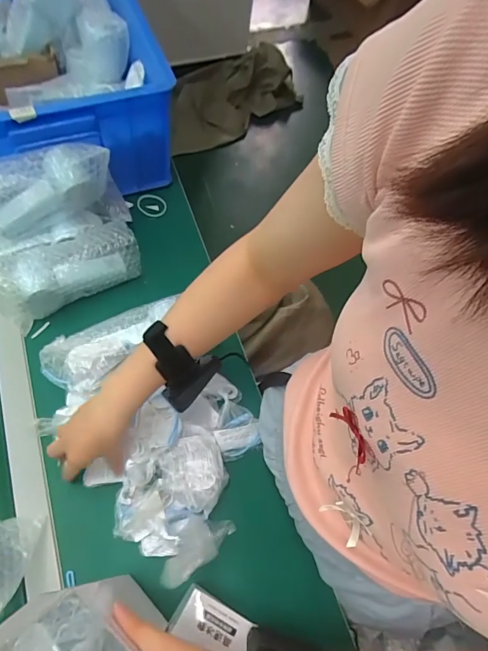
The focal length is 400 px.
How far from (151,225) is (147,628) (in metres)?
0.59

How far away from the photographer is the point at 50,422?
1.471 feet

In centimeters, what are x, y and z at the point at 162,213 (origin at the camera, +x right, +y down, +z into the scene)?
(-14.2, -17.8, 69.4)

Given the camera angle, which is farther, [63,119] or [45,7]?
[45,7]

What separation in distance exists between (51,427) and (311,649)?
363 mm

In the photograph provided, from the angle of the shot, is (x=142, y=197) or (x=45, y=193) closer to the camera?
(x=45, y=193)

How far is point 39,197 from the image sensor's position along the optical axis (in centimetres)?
53.7

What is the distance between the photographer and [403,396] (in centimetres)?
21.0

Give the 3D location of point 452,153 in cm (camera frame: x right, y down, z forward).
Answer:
(6.5, -5.2, 15.1)

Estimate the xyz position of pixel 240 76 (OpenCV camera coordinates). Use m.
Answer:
(-0.046, -1.076, 2.031)

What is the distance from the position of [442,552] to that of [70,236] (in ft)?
1.80

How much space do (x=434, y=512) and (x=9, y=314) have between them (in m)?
0.53

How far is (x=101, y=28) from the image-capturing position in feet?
2.16

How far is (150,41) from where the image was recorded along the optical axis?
1.979ft

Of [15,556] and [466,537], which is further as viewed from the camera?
[15,556]

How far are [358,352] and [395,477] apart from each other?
7.1 centimetres

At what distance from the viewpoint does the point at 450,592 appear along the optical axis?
0.635ft

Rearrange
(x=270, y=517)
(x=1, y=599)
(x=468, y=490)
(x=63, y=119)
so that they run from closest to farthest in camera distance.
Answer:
(x=468, y=490) → (x=1, y=599) → (x=270, y=517) → (x=63, y=119)

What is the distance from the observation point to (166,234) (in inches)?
28.25

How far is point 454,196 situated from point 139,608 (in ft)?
1.47

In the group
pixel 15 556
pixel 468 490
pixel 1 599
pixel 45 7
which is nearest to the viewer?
pixel 468 490

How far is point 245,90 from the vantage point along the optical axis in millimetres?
2029

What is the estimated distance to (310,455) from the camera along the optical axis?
33.1 cm
